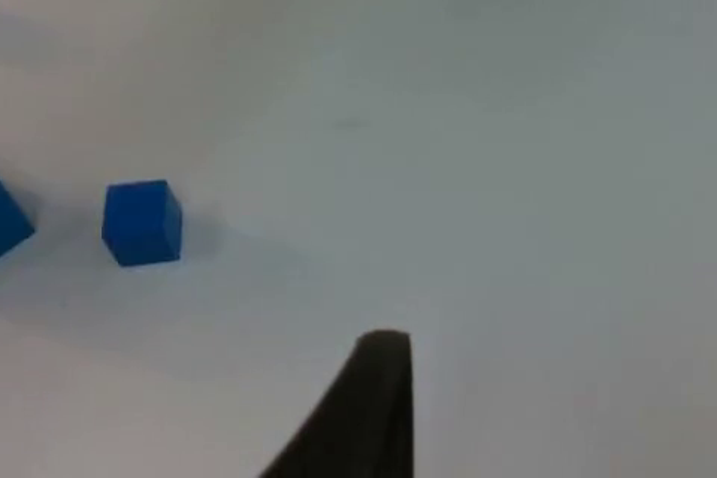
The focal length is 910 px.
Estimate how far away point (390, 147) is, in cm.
48.7
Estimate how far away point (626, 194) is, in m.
0.468
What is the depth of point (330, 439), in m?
0.087
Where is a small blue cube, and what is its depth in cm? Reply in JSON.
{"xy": [144, 212], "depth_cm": 42.8}
